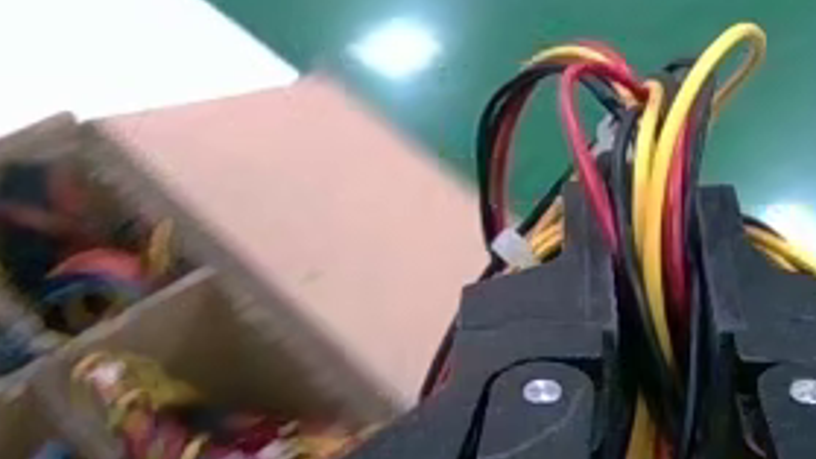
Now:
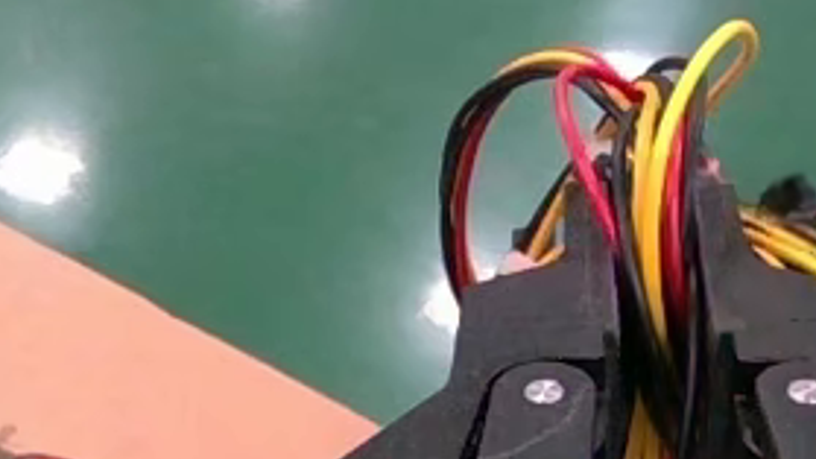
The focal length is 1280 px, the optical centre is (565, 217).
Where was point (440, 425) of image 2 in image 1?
on the gripper
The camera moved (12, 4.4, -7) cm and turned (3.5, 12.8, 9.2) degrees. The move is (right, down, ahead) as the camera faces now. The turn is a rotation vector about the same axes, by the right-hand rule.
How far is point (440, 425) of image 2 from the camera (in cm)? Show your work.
In image 1: it moves with the camera, so can't triangulate
Depth ≈ 11.2 cm
